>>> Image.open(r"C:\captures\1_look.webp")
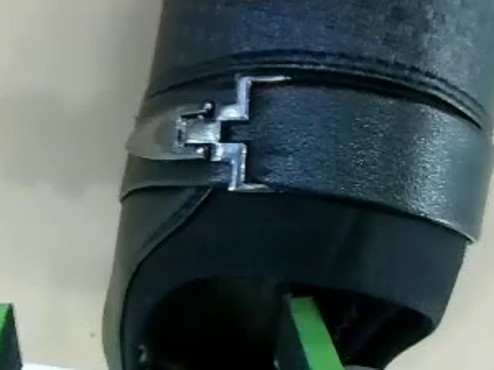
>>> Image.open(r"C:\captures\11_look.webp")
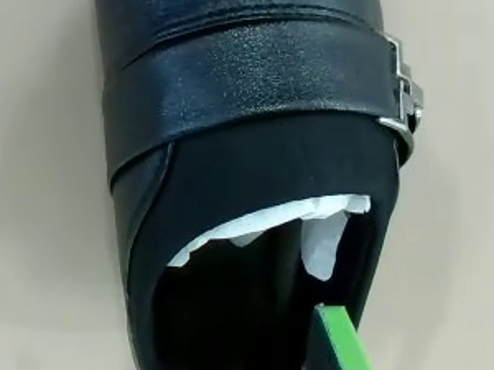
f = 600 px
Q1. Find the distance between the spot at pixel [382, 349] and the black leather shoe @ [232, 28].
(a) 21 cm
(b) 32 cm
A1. (a)

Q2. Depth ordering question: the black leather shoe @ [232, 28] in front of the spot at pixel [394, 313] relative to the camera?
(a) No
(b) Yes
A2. (b)

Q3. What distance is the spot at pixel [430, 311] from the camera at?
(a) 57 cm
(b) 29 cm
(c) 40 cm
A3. (b)

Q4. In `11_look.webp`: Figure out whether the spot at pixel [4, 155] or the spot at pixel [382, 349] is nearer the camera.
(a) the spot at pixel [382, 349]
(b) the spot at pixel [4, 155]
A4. (b)

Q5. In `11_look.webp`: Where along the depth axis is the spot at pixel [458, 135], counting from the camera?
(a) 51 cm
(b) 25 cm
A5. (b)

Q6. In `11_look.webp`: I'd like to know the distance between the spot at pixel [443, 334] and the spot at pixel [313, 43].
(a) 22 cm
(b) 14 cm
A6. (a)

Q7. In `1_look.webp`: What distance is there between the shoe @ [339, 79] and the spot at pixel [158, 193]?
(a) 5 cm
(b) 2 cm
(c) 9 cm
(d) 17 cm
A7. (a)

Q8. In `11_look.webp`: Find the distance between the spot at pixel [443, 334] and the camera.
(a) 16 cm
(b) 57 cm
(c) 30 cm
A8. (c)

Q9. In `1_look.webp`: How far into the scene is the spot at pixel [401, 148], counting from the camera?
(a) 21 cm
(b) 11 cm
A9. (b)

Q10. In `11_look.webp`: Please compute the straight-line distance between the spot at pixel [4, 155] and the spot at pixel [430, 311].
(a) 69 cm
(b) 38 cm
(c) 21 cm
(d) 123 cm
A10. (c)

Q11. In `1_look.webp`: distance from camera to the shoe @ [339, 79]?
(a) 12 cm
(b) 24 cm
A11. (a)

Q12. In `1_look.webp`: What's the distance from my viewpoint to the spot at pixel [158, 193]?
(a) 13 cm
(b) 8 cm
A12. (a)

